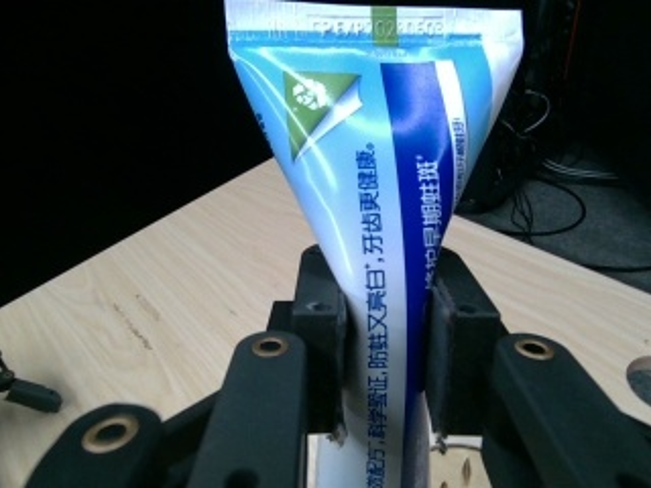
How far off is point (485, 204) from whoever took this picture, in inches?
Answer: 60in
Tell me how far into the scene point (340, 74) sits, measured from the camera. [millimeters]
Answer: 75mm
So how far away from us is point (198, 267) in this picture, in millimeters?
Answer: 505mm
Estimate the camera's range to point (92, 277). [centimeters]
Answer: 52cm
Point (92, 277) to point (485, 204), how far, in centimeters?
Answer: 132cm
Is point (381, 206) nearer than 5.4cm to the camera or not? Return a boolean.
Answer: false
